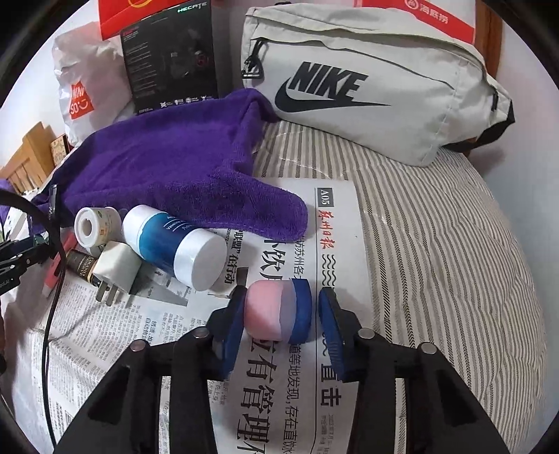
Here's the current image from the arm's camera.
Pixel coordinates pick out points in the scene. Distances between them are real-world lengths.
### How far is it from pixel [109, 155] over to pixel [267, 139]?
Around 0.261 m

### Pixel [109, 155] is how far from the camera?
Around 0.241 m

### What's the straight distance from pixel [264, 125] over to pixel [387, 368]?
Around 0.298 m

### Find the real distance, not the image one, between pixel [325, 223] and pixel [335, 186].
Around 0.040 m

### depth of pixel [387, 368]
Around 0.056 m

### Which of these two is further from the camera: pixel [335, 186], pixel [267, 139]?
Pixel [267, 139]

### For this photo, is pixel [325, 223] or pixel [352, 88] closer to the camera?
Pixel [325, 223]

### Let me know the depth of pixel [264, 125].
Around 0.268 m

